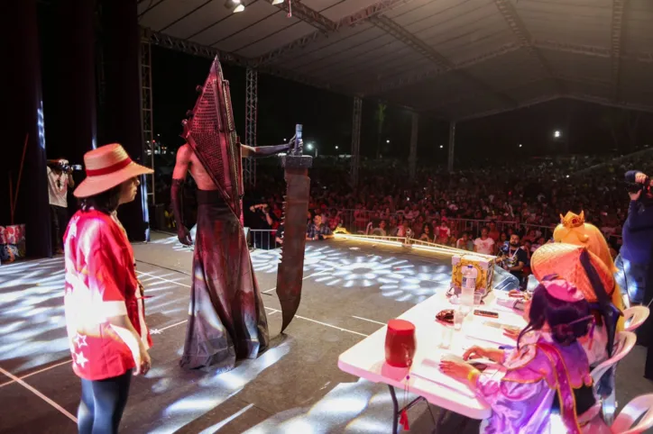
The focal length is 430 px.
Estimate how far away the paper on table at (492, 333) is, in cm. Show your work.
Edge pixels: (462, 328), (514, 340)
Physical size ≈ 28.2 cm
Size in the image = √((514 - 462)² + (340 - 328)²) = 53 px
Distance = focal length · physical size / size in the image = 430 · 28.2 / 53 = 228.8 cm
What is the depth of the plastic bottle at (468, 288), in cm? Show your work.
Edge pixels: (470, 264), (467, 306)
Physical size ≈ 27.0 cm
Size in the image = √((470 - 467)² + (306 - 264)²) = 42 px
Distance = focal length · physical size / size in the image = 430 · 27.0 / 42 = 276.4 cm
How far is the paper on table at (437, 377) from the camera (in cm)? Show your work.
Edge pixels: (410, 370), (474, 395)
Physical size ≈ 29.0 cm
Size in the image = √((474 - 410)² + (395 - 370)²) = 69 px
Distance = focal length · physical size / size in the image = 430 · 29.0 / 69 = 180.7 cm
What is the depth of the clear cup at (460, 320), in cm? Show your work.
Edge pixels: (463, 309), (454, 329)
Physical size ≈ 12.0 cm
Size in the image = √((463 - 454)² + (329 - 309)²) = 22 px
Distance = focal length · physical size / size in the image = 430 · 12.0 / 22 = 234.5 cm
